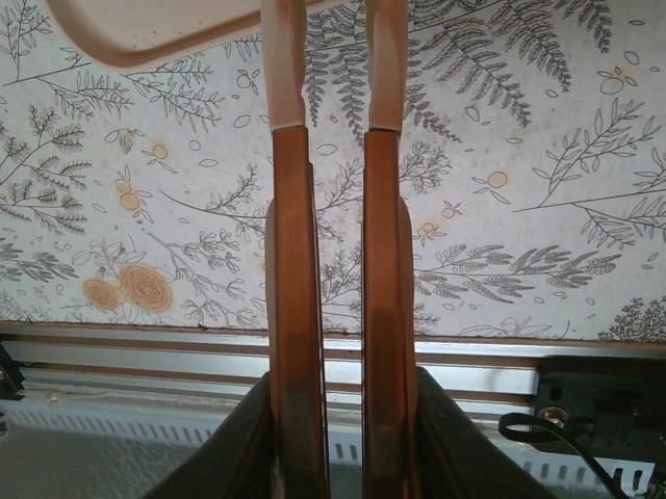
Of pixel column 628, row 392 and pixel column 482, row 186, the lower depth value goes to pixel column 482, row 186.
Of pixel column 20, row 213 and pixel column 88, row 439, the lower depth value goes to pixel column 20, row 213.
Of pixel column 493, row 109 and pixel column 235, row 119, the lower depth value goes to pixel column 493, row 109.
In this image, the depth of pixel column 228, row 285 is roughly 257 mm.
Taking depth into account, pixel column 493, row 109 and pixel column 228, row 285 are 180 mm apart.
